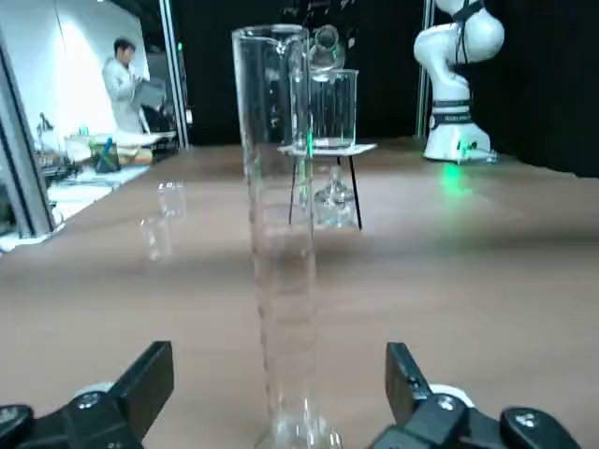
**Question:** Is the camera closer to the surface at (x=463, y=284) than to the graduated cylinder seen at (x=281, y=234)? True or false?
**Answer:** false

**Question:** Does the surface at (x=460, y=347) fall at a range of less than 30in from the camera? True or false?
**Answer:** true

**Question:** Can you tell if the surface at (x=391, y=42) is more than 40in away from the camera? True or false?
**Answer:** true

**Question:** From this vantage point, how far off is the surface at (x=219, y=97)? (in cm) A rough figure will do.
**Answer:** That's 168cm.

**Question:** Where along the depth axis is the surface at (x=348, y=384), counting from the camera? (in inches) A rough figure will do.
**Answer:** Roughly 11in.

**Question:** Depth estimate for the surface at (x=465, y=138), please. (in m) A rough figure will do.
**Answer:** The surface at (x=465, y=138) sits about 1.11m away.

